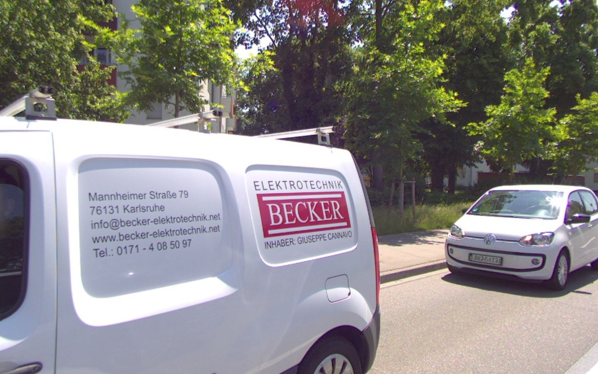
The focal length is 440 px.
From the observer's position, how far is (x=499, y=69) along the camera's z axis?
24.8 meters

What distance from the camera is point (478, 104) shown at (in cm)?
2513

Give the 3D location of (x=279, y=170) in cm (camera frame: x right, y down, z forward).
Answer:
(-12, -9, 246)

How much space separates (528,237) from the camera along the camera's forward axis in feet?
24.6

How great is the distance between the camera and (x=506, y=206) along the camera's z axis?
8.98m

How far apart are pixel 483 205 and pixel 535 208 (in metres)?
1.15

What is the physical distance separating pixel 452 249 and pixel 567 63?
110 feet

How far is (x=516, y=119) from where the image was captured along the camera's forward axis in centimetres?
1874

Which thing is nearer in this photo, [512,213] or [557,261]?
[557,261]

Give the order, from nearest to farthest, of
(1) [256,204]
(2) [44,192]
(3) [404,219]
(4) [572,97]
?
(2) [44,192] → (1) [256,204] → (3) [404,219] → (4) [572,97]

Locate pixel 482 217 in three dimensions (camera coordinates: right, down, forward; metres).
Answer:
(2.90, 0.48, 7.55)

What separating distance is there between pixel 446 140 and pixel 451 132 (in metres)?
0.74

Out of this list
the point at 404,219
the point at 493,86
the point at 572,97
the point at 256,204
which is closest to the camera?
the point at 256,204

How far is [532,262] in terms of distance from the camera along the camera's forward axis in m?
6.69

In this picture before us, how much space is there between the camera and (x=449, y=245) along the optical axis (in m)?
7.55

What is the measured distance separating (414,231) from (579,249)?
494 cm

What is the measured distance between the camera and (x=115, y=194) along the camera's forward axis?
1.76 m

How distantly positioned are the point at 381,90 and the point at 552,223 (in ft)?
24.7

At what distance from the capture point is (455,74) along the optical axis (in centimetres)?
2488

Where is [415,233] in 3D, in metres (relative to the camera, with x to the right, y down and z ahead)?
(2.88, 1.13, 11.60)

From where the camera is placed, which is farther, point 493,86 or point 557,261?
point 493,86

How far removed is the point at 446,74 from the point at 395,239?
56.0 ft

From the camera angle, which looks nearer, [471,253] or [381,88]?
[471,253]
